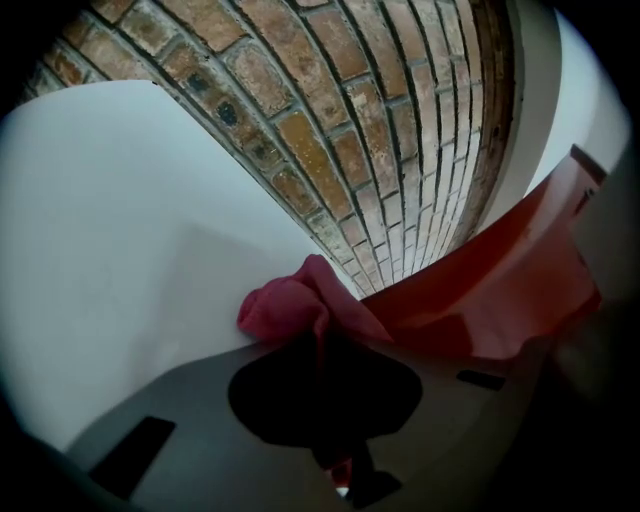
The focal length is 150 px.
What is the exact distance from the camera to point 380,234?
1.429 feet

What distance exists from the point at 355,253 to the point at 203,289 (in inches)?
17.69

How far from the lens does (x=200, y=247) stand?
9.1cm

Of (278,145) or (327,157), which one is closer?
(278,145)

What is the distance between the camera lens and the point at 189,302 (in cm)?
6.9

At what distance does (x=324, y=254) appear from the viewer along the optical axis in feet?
1.402

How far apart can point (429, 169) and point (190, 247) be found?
450mm

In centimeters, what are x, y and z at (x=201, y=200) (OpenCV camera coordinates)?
(-9.9, -4.8, 10.3)

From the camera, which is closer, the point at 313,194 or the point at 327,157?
the point at 327,157

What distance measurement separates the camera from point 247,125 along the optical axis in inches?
6.22

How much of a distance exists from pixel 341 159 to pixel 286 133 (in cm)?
10.2

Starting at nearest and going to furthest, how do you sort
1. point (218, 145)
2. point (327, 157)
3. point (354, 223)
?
point (218, 145)
point (327, 157)
point (354, 223)

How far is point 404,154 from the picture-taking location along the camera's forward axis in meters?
0.242

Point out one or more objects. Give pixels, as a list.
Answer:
- cloth (294, 304)
- red box (479, 290)

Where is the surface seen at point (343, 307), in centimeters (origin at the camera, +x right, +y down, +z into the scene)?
(1.8, 3.7, 10.6)

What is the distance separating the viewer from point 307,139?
7.64 inches

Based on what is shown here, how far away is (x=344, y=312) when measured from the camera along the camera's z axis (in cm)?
10.4

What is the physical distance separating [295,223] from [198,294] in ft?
0.842
